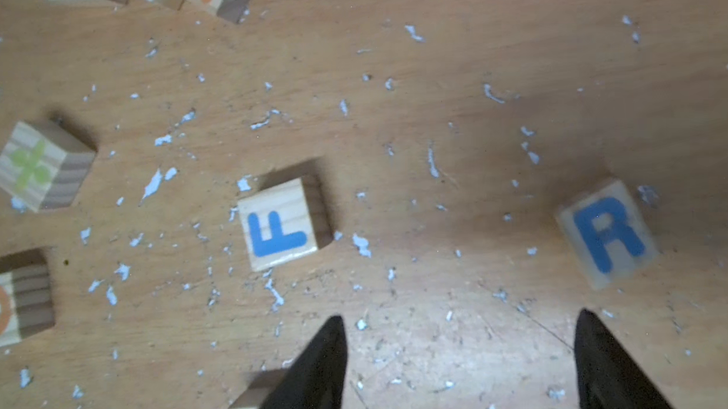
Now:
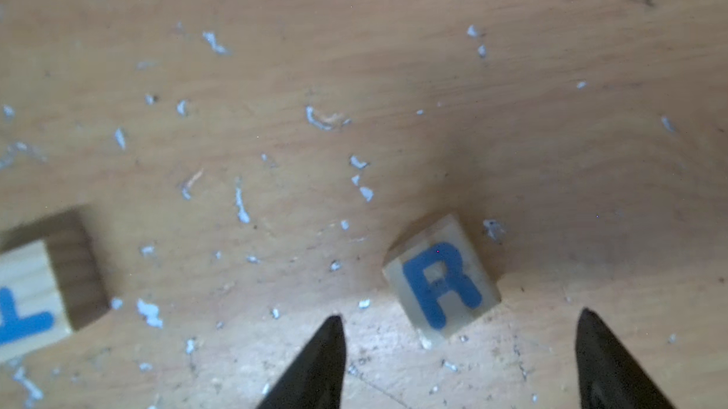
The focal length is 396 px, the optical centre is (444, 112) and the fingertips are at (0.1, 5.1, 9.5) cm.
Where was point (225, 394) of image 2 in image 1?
[417, 316]
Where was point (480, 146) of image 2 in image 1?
[635, 119]
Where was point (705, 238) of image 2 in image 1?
out of view
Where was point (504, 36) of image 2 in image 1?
[656, 23]
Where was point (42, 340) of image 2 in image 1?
[296, 253]
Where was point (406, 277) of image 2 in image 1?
[576, 225]
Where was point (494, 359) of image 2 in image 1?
[648, 311]
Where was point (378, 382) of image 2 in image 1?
[543, 321]
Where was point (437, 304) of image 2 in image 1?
[604, 250]
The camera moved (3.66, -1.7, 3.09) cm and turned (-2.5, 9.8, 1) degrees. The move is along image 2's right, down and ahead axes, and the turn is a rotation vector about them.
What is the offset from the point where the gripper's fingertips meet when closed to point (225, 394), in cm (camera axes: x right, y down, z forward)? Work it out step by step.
Same point in image 1: (417, 316)
Lens distortion: small
Corrected for the turn = (417, 316) rotated by (2.5, -9.8, -1) degrees = (352, 300)
Shift in x = 352 - 225 = 127 px
Pixels from centre = 352 - 444 = -92 px
Depth = (focal length · move right - pixels from centre · move ahead) / shift = (396 · 3.66 - (-92) · 3.09) / 127 = (1449.36 - (-284.28)) / 127 = 1733.64 / 127 = 13.7 cm
Right of the camera ≈ -7.6 cm
Down from the camera ≈ 9.2 cm
From the fingertips = (right, down, depth) - fingertips = (-7.6, 9.2, 13.7) - (0.1, 5.1, 9.5) = (-7.7, 4.1, 4.2) cm
Would the fingertips close on that exact spot? no
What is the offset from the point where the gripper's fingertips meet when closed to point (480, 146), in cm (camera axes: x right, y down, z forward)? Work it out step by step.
Same point in image 1: (635, 119)
Lens distortion: small
Corrected for the turn = (635, 119) rotated by (2.5, -9.8, -1) degrees = (557, 99)
Shift in x = 557 - 480 = 77 px
Pixels from centre = 557 - 444 = 113 px
Depth = (focal length · move right - pixels from centre · move ahead) / shift = (396 · 3.66 - 113 · 3.09) / 77 = (1449.36 - 349.17) / 77 = 1100.19 / 77 = 14.3 cm
Right of the camera = (x - centre x) · depth / focal length = (480 - 444) · 14.3 / 396 = 1.3 cm
Down from the camera = (y - centre y) · depth / focal length = (146 - 112) · 14.3 / 396 = 1.2 cm
From the fingertips = (right, down, depth) - fingertips = (1.3, 1.2, 14.3) - (0.1, 5.1, 9.5) = (1.2, -3.9, 4.8) cm
Would the fingertips close on that exact spot? no
